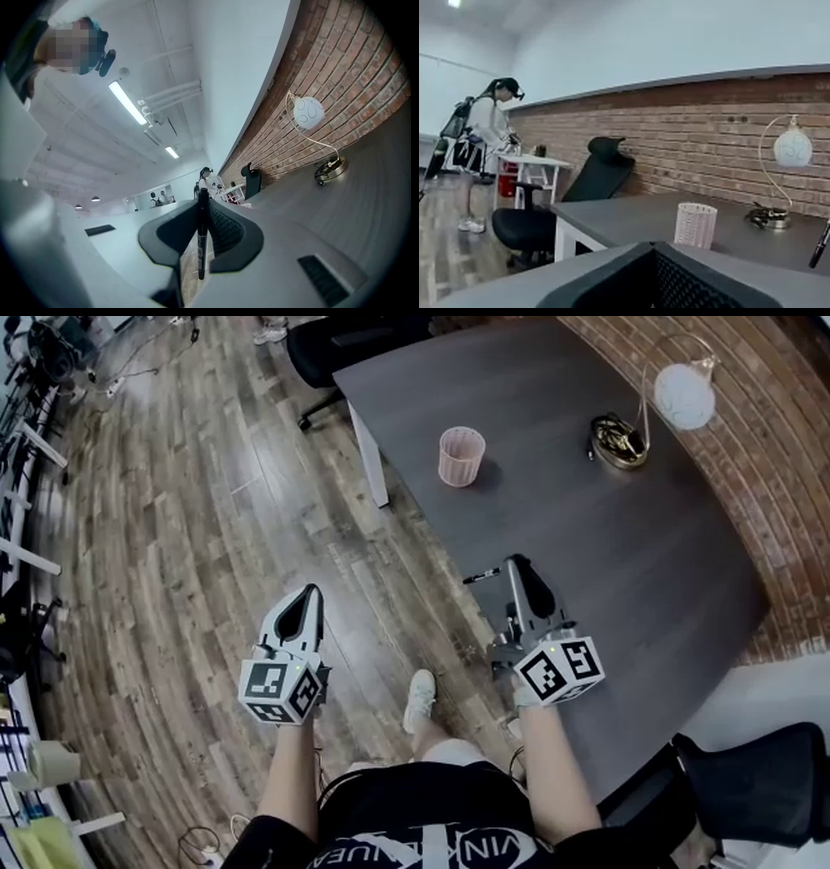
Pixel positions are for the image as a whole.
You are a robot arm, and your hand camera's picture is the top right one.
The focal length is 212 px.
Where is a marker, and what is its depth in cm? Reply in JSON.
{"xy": [826, 233], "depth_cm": 21.4}
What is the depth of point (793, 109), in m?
0.95
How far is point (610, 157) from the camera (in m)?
1.44
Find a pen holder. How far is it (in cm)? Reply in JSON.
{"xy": [693, 226], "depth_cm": 42.4}
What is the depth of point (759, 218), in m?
0.69
